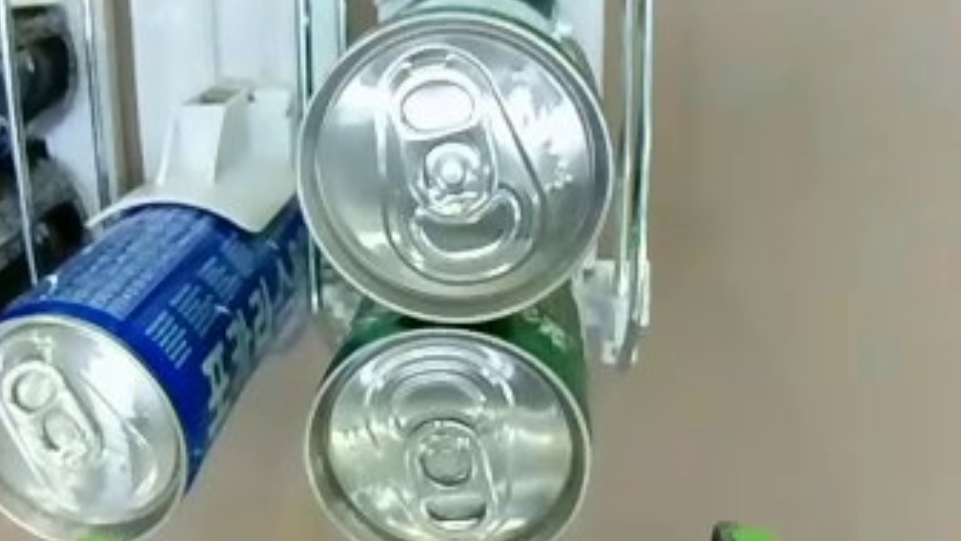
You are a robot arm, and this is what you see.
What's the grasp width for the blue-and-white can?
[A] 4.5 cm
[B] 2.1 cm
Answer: A
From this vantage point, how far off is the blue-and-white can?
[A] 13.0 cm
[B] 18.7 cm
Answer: B
